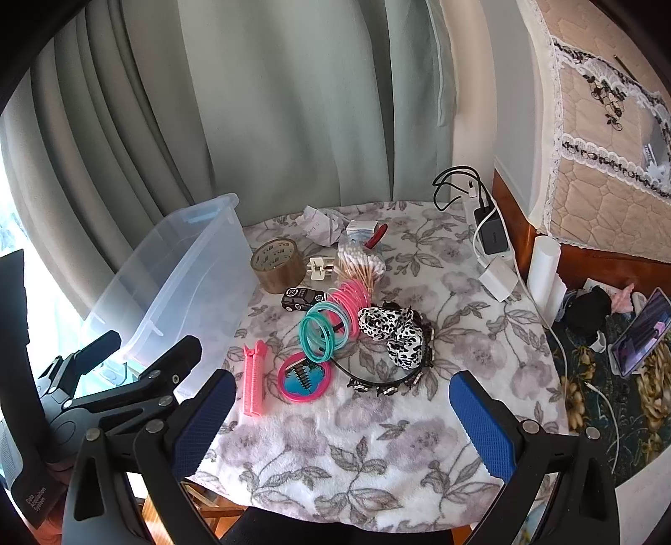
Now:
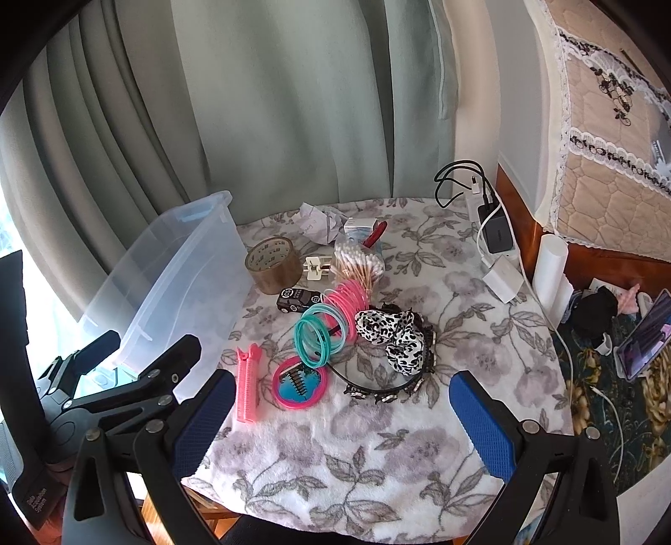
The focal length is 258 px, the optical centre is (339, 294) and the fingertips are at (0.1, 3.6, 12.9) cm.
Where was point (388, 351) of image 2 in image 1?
[388, 346]
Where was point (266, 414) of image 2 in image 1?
[272, 407]
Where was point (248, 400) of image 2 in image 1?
[255, 394]
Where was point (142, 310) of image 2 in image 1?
[153, 307]
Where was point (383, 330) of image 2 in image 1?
[385, 326]
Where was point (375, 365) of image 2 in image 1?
[377, 360]
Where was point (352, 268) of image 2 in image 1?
[354, 268]
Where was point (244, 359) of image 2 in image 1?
[251, 355]
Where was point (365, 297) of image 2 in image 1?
[367, 295]
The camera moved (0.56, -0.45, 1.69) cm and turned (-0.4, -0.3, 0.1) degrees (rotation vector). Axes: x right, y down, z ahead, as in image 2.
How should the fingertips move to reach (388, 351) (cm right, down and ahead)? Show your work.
Same point in image 1: (388, 346)
Lens distortion: small
With the camera's turn undone = (388, 346) rotated by (0.4, 0.3, -0.1) degrees = (389, 344)
Disparity in y = 344 - 351 = -7 px, too small to triangulate
Estimated depth ≈ 27.8 cm
Right of the camera ≈ 5.3 cm
Down from the camera ≈ 6.3 cm
From the fingertips = (right, down, depth) - fingertips = (5.3, 6.3, 27.8) - (0.1, 3.6, 12.9) = (5.2, 2.7, 14.9) cm
Is that point where the fingertips would close? no
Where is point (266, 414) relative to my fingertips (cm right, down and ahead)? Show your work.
Same point in image 1: (272, 407)
Lens distortion: too large to triangulate
Estimated depth ≈ 27.9 cm
Right of the camera ≈ -8.9 cm
Down from the camera ≈ 14.4 cm
From the fingertips = (right, down, depth) - fingertips = (-8.9, 14.4, 27.9) - (0.1, 3.6, 12.9) = (-9.0, 10.8, 15.0) cm
Is that point where the fingertips would close? no
